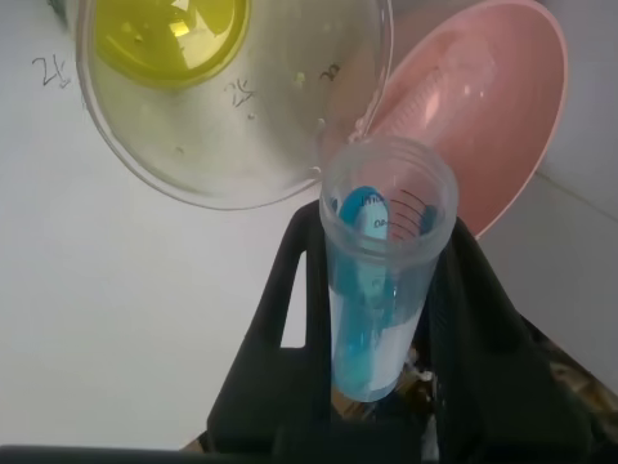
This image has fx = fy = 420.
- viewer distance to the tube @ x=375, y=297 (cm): 10.9
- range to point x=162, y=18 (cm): 18.1
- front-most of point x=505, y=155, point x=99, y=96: point x=99, y=96
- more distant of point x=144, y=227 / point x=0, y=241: point x=144, y=227
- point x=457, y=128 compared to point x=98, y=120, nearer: point x=98, y=120
